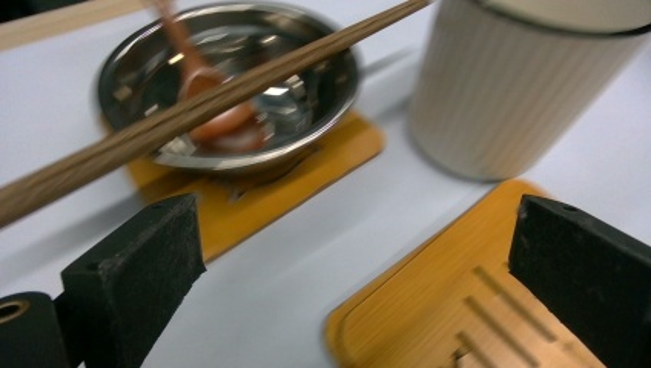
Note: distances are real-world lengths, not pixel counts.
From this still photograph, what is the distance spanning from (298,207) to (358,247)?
0.04m

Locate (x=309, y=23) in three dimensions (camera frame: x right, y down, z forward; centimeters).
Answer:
(-1.0, -9.8, 20.2)

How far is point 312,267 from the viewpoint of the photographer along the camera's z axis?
16.7 centimetres

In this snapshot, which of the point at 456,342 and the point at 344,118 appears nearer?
the point at 456,342

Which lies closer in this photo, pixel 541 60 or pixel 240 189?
pixel 541 60

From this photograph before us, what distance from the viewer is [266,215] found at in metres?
0.18

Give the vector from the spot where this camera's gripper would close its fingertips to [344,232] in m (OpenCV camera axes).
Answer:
(0.001, 0.018, 0.065)

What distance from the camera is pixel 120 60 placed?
0.595 ft

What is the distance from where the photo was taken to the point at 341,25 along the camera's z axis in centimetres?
29.6

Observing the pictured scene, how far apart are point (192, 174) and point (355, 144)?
9.9 cm

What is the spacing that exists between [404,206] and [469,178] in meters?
0.05

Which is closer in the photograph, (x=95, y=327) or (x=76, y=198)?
(x=95, y=327)

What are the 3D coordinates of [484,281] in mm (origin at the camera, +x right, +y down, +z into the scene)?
(76, 46, 158)

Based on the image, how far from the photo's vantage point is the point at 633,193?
19.9 cm

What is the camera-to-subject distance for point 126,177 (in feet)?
0.64

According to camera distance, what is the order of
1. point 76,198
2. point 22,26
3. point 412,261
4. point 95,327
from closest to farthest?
point 95,327, point 412,261, point 76,198, point 22,26

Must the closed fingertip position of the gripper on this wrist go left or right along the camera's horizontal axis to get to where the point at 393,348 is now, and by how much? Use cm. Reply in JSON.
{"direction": "right", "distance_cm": 1.9}

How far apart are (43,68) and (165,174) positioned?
0.513ft

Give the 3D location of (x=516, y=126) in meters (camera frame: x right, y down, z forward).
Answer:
(0.094, -0.029, 0.164)

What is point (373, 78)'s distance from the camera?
254 millimetres

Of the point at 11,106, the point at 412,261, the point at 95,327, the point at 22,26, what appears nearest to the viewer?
the point at 95,327

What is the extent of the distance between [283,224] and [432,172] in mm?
96

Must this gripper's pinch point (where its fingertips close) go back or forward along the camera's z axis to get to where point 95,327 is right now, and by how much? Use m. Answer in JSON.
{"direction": "back", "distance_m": 0.057}

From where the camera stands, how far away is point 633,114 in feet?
0.79

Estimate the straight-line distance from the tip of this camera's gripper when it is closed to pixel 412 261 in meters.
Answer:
0.07

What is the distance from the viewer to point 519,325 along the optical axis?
0.479 ft

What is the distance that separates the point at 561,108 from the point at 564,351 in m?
0.11
